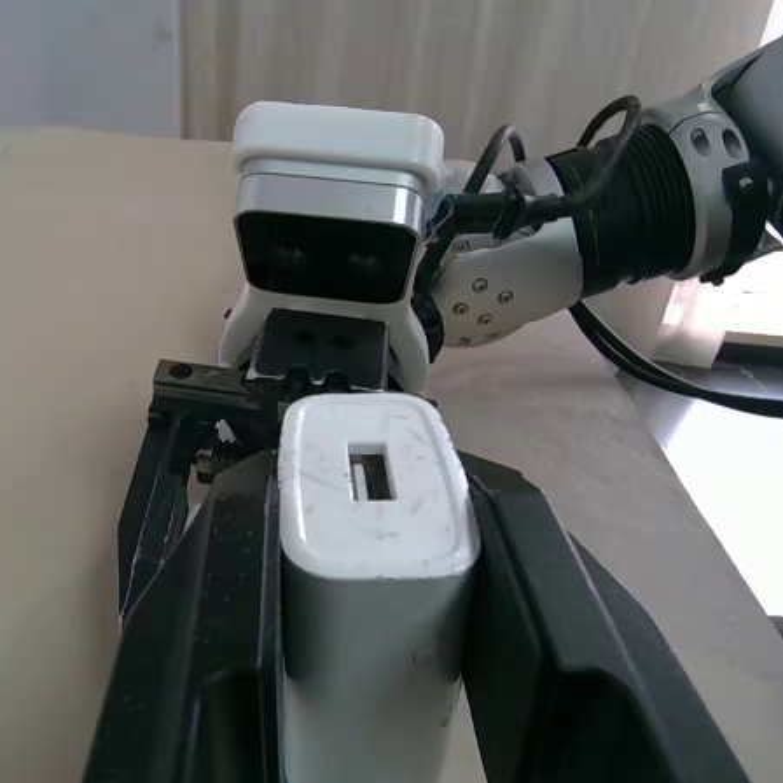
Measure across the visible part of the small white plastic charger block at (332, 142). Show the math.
True size ≈ 4.6 cm
Edge pixels: (234, 131), (441, 156)
Size in pixels = √((441 - 234)² + (156 - 131)²) = 209 px
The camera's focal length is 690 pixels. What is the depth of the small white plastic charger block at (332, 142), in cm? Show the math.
Distance = focal length · true size / size in pixels = 690 · 4.6 / 209 = 15.2 cm
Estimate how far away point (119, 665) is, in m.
0.061
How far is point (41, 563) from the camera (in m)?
0.214
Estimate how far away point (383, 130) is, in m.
0.151
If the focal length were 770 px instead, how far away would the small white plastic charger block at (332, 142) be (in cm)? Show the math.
Distance = focal length · true size / size in pixels = 770 · 4.6 / 209 = 16.9 cm
